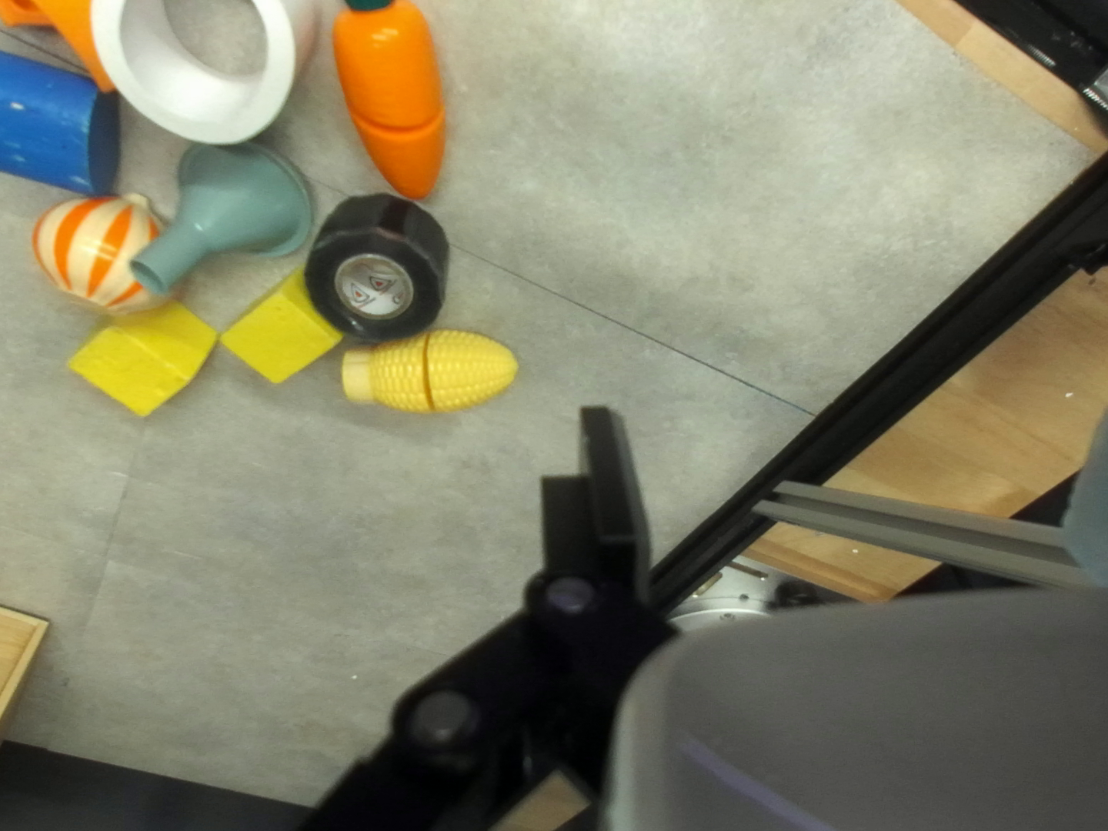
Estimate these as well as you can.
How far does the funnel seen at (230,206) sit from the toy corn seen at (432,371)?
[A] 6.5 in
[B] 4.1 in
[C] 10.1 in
[B] 4.1 in
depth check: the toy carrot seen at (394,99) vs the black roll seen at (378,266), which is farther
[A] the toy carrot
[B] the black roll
[B] the black roll
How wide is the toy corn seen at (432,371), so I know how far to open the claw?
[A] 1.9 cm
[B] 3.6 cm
[B] 3.6 cm
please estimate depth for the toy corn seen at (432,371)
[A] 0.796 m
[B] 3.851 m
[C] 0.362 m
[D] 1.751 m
[C] 0.362 m
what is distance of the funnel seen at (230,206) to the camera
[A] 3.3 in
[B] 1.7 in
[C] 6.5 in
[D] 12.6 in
[D] 12.6 in
